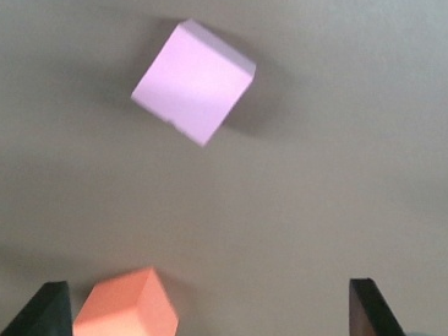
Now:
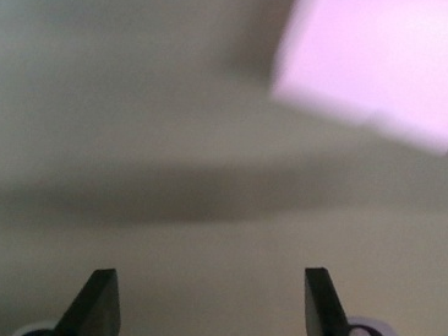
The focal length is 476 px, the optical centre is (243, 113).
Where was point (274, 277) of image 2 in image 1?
[112, 201]
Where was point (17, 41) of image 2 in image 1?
[3, 24]
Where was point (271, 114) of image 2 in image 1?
[131, 104]
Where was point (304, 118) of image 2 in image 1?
[149, 111]
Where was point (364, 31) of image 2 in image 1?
[165, 72]
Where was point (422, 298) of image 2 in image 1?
[194, 236]
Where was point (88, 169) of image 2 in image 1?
[21, 107]
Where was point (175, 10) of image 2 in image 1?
[94, 34]
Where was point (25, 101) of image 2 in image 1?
out of view
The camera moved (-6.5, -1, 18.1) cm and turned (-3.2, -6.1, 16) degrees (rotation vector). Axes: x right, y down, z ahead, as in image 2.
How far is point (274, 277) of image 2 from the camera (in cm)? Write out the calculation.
Match in image 1: (112, 201)
Lens distortion: small
Without the rotation = (112, 201) rotated by (3.2, 6.1, -16) degrees = (190, 197)
Parallax in x = 190 − 274 = -84 px
Pixels from centre = 190 − 243 = -53 px
Depth = (focal length × move right − pixels from centre × move ahead) / parallax = (476 × (-6.5) − (-53) × 18.1) / (-84) = (-3094 − (-959.3)) / (-84) = -2134.7 / (-84) = 25.4 cm
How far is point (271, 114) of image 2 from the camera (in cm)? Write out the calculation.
Match in image 1: (131, 104)
Lens distortion: small
Without the rotation = (131, 104) rotated by (3.2, 6.1, -16) degrees = (181, 102)
Parallax in x = 181 − 271 = -90 px
Pixels from centre = 181 − 243 = -62 px
Depth = (focal length × move right − pixels from centre × move ahead) / parallax = (476 × (-6.5) − (-62) × 18.1) / (-90) = (-3094 − (-1122.2)) / (-90) = -1971.8 / (-90) = 21.9 cm
